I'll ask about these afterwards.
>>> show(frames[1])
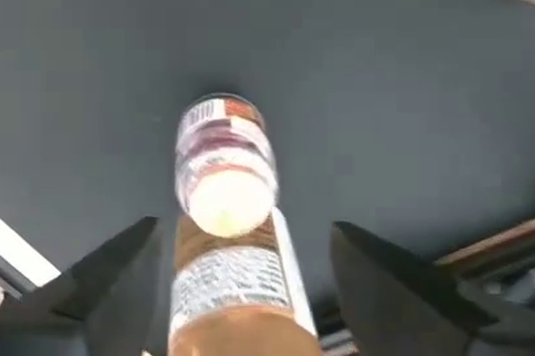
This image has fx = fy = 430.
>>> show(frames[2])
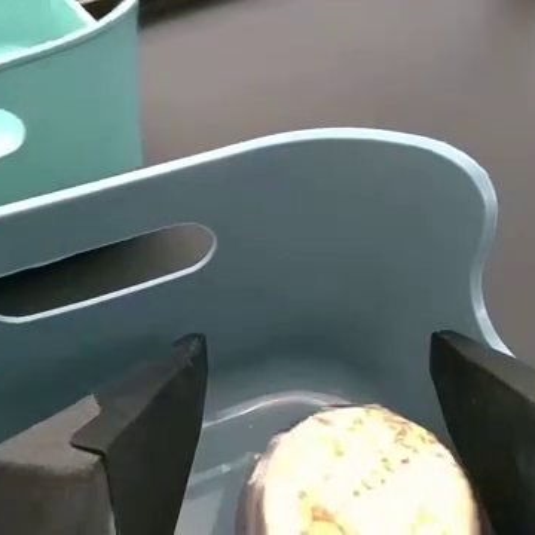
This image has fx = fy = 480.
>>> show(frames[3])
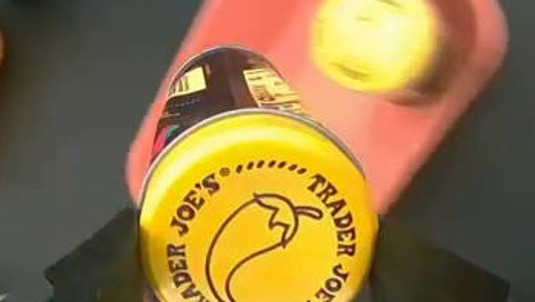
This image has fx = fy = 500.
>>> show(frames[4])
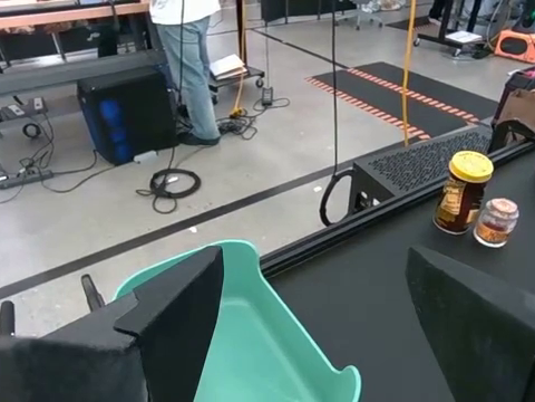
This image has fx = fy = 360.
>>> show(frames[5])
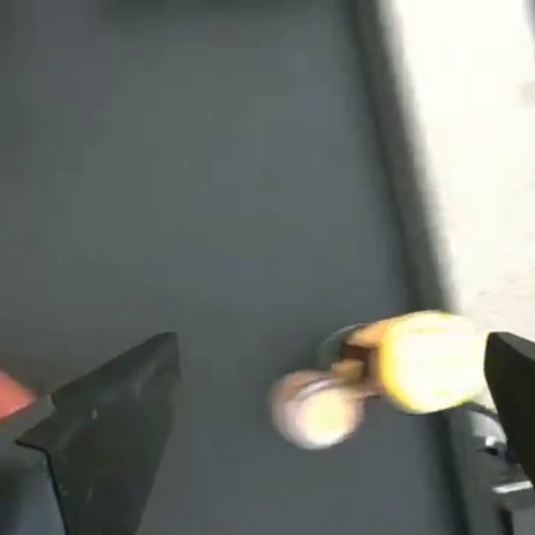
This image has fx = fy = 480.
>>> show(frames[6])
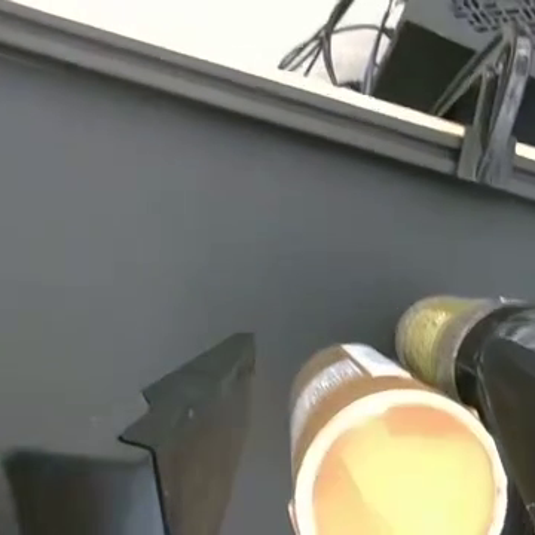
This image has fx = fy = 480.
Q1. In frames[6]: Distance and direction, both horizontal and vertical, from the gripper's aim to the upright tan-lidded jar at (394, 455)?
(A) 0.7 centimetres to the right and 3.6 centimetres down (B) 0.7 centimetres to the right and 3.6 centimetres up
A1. (A) 0.7 centimetres to the right and 3.6 centimetres down

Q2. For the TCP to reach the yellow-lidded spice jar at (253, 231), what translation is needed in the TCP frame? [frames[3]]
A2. 0.4 centimetres to the left, 0.6 centimetres up and 1.1 centimetres back

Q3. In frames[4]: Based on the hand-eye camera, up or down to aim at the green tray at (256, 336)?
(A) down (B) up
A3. (A) down

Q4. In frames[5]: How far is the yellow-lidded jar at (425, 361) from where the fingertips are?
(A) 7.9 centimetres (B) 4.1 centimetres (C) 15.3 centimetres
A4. (C) 15.3 centimetres

